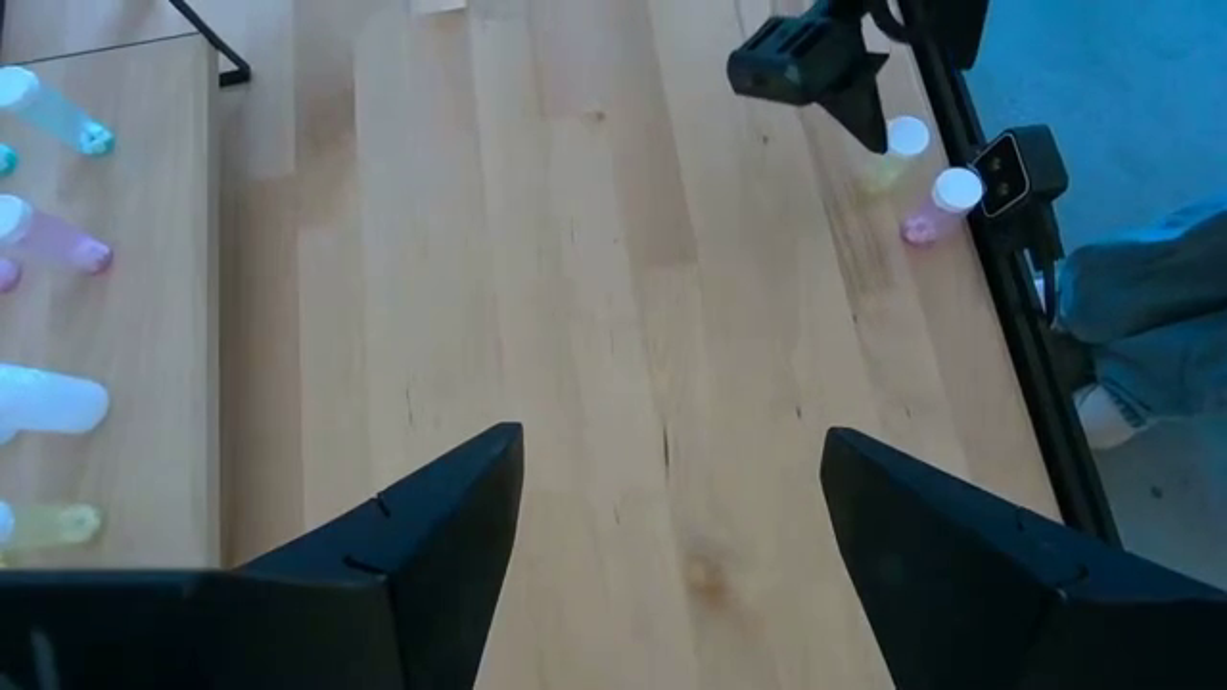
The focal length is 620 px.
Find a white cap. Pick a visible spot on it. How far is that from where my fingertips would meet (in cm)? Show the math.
Where the fingertips would meet: at (676, 458), depth ~ 11.0 cm
White cap: at (955, 188), depth ~ 37.0 cm
Forward = object depth - fingertip depth = 37.0 - 11.0 = 26.0 cm
Right of the fingertips ~ 19.2 cm
Down from the fingertips ~ -11.6 cm
Distance = sqrt(forward**2 + right**2 + down**2) = sqrt(26.0**2 + 19.2**2 + (-11.6)**2) = 34.3 cm
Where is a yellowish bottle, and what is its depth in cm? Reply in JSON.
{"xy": [45, 526], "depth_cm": 34.7}
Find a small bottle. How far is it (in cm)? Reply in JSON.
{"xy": [31, 98], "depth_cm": 37.0}
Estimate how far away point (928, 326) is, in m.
0.413
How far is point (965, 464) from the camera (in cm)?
39.0
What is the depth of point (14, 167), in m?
0.418
